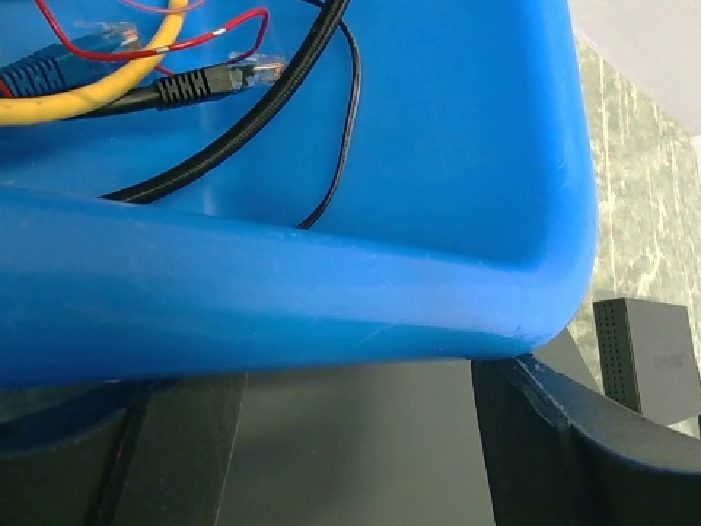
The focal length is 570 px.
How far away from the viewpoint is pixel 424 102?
157mm

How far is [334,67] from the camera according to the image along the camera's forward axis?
17.8 cm

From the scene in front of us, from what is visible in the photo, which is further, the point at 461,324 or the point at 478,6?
the point at 478,6

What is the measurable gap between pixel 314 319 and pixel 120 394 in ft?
0.140

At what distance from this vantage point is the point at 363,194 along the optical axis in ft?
0.541

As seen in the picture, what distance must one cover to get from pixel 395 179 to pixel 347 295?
0.089m

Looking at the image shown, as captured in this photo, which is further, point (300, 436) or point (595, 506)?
point (300, 436)

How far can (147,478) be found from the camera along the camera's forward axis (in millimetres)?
89

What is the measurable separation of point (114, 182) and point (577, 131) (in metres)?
0.135

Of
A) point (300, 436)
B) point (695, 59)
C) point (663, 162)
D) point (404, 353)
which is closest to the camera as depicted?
point (404, 353)

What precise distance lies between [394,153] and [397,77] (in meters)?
0.023

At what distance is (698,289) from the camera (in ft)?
2.160

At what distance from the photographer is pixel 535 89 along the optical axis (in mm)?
138

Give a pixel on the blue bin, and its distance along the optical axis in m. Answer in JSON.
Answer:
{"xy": [354, 289], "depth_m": 0.077}

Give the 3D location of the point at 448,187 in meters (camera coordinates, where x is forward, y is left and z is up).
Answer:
(0.148, -0.026, 0.020)

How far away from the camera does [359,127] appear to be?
0.558 ft

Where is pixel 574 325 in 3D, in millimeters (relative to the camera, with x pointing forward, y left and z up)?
(402, -162, -45)

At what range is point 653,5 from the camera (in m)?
0.481
